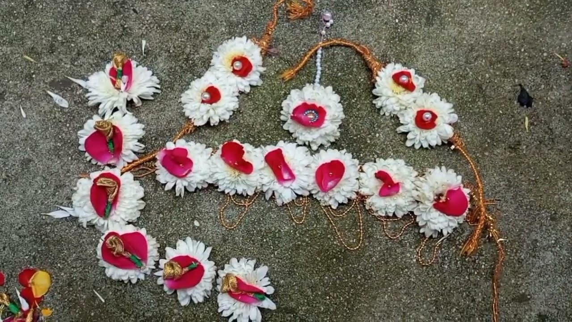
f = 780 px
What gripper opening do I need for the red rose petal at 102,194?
2.6 centimetres
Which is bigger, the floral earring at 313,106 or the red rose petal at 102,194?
the floral earring
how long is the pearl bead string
6.9 centimetres
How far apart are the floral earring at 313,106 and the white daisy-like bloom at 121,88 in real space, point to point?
17.6 centimetres
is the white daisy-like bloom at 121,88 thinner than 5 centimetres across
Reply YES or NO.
NO
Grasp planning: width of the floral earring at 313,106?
5.5 centimetres
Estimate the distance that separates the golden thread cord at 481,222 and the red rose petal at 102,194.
33.9 centimetres
